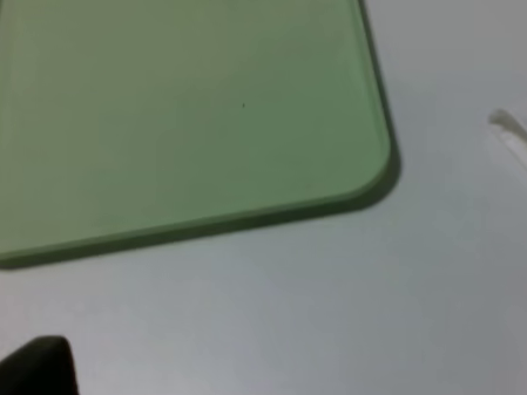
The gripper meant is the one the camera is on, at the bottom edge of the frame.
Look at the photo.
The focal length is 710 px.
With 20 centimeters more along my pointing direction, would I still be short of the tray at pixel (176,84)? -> Yes.
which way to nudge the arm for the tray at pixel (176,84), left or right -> I'm going with left.
